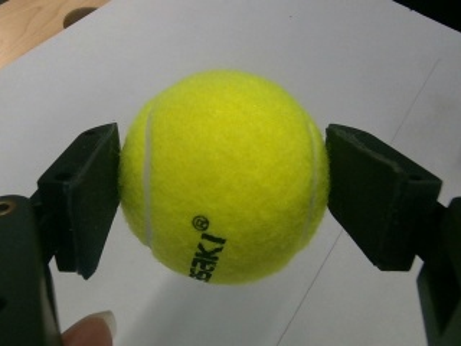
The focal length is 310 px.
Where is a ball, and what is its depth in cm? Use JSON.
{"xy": [224, 176], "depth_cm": 8.3}
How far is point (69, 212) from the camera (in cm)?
7.5
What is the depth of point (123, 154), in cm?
10.2
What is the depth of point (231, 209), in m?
0.084
